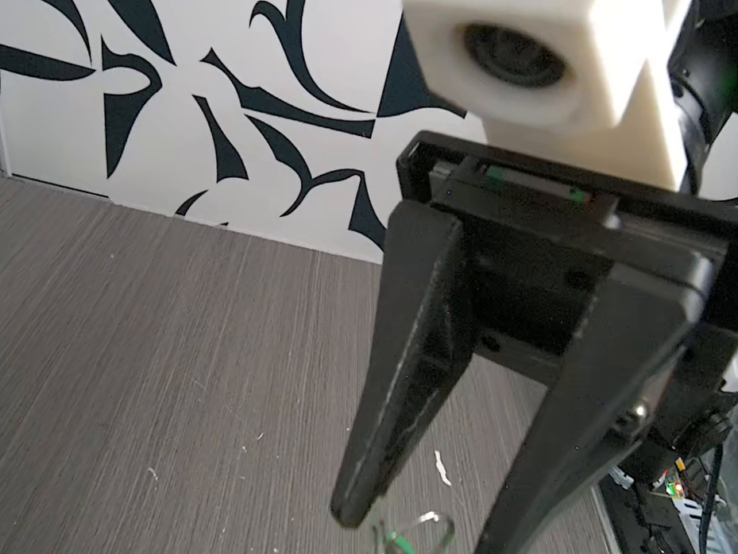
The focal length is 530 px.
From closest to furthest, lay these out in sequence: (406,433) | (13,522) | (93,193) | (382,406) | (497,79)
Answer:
(497,79)
(382,406)
(406,433)
(13,522)
(93,193)

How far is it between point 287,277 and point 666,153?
536 mm

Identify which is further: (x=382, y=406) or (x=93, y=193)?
(x=93, y=193)

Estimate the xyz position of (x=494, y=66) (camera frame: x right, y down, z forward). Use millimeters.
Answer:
(24, -37, 101)

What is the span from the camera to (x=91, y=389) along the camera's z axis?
46.1 centimetres

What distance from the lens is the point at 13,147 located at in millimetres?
696

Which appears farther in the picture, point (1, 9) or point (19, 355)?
point (1, 9)

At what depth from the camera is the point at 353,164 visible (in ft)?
2.305

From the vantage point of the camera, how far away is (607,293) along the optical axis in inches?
4.78

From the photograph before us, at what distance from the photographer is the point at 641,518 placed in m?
0.486

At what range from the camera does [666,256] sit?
0.122 metres

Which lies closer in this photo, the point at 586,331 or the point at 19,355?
the point at 586,331

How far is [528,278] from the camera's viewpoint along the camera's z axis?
14.9 centimetres

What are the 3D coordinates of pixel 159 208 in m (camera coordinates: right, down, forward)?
(-0.290, -0.089, 0.744)

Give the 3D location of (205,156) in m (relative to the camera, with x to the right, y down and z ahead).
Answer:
(-0.212, -0.147, 0.698)

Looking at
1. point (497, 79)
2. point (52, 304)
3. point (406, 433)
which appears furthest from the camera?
point (52, 304)

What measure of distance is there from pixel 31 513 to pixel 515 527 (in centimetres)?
38.9

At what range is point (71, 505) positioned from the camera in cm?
38.3

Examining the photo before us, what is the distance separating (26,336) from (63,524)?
18.4cm

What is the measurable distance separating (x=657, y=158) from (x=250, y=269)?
0.543 m

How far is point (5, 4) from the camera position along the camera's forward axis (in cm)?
60.1

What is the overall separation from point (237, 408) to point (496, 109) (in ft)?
1.388

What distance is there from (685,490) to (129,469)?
0.531 metres
